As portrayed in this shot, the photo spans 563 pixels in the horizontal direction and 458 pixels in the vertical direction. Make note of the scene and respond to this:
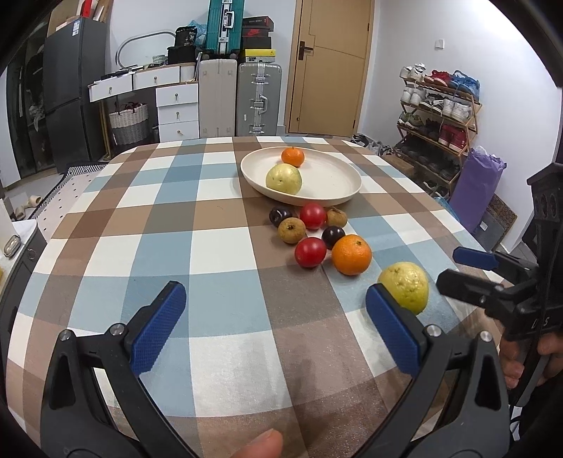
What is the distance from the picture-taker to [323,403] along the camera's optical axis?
130mm

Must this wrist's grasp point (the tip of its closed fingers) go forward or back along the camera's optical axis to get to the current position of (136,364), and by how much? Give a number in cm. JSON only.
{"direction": "back", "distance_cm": 7.7}

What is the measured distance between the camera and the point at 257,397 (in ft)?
0.44

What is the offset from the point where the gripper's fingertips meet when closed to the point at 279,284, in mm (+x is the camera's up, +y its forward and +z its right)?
(-35, 105, 5)

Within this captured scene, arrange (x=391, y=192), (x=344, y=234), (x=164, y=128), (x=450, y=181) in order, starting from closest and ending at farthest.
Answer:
(x=344, y=234) < (x=391, y=192) < (x=450, y=181) < (x=164, y=128)

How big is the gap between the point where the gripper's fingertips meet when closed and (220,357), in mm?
104

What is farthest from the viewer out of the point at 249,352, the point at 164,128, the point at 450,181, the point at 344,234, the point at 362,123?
the point at 362,123

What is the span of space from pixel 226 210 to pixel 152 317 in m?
0.27

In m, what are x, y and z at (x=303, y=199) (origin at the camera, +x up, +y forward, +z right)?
(0.032, 0.323, 0.042)

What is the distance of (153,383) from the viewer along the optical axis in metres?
0.13

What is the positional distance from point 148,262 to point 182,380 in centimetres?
15.3

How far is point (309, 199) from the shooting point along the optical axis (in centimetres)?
32.2

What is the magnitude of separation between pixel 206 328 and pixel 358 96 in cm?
313.3

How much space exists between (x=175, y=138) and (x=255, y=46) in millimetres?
1195

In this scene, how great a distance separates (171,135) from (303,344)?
2.19 meters

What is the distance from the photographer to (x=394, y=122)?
2.11m

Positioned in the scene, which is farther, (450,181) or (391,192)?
(450,181)

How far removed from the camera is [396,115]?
204.8 cm

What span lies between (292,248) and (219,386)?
7.48 inches

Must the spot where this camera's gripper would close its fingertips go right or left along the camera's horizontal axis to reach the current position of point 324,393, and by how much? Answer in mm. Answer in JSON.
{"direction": "right", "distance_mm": 42}

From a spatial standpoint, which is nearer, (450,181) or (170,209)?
(170,209)

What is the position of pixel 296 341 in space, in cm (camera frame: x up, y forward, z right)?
(-11.3, 18.1, 1.9)

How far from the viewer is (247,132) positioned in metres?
1.93

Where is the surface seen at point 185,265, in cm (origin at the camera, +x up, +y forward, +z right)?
(-5.3, 24.1, -10.8)

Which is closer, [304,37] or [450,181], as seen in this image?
[450,181]

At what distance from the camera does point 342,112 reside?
2.57m

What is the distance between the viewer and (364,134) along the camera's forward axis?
107.45 inches
